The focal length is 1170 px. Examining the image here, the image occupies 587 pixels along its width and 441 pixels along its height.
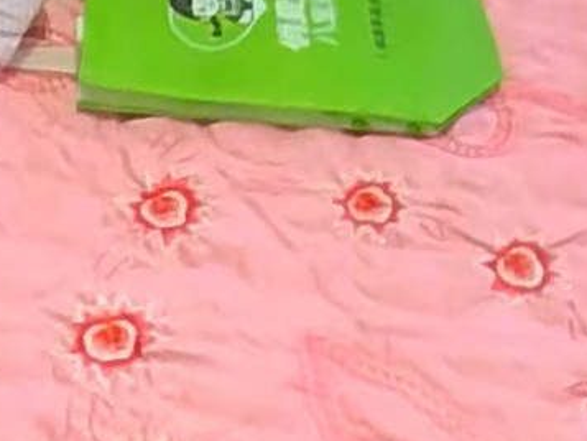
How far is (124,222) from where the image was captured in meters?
0.775

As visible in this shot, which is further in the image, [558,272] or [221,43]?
[221,43]

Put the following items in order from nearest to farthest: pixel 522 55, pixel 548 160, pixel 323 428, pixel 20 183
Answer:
pixel 323 428 → pixel 20 183 → pixel 548 160 → pixel 522 55

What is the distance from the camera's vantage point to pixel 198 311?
715 mm

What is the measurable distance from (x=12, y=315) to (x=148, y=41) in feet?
0.861

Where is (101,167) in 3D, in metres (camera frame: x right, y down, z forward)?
(-0.133, -0.037, 0.799)

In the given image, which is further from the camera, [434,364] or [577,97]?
[577,97]

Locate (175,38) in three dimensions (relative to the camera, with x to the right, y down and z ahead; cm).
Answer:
(-9.0, -13.8, 87.7)

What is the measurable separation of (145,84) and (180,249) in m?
0.155

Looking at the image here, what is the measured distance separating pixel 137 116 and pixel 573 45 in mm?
396

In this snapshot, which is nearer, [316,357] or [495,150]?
[316,357]

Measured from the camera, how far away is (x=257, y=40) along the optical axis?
0.882 meters

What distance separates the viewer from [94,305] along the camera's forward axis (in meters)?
0.711

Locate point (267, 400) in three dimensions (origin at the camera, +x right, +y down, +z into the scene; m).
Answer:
(-0.015, 0.103, 0.675)

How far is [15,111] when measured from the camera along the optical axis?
0.828 metres

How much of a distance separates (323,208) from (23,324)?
224 millimetres

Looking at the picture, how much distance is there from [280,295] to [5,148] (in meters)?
0.222

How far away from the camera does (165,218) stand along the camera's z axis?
0.778 meters

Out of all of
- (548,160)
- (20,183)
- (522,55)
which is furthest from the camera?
(522,55)

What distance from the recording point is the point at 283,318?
28.55 inches

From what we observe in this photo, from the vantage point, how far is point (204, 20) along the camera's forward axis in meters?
0.893

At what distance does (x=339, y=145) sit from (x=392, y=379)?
209 millimetres

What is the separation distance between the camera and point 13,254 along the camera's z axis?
73.7 centimetres
